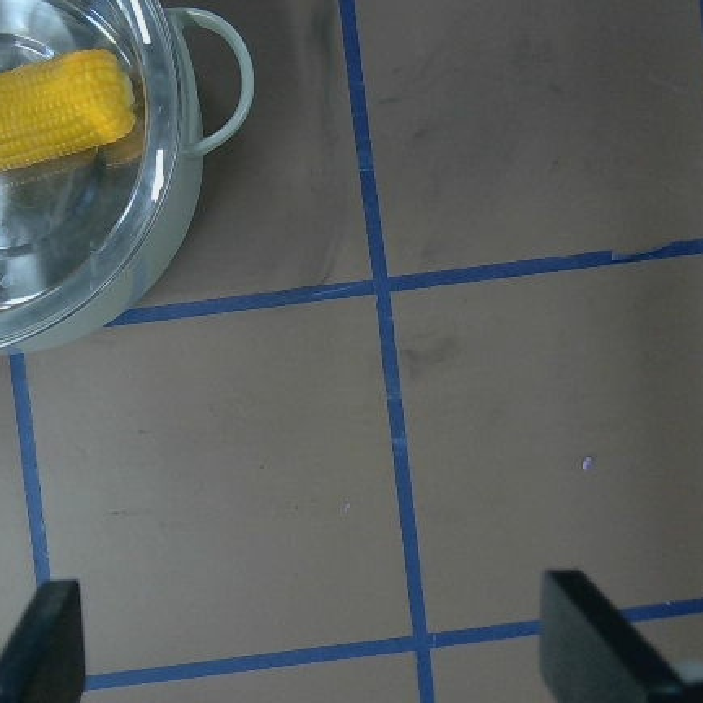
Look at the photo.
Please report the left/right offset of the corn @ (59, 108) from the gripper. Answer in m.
0.112 m to the left

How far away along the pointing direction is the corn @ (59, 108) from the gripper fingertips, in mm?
Approximately 248 mm

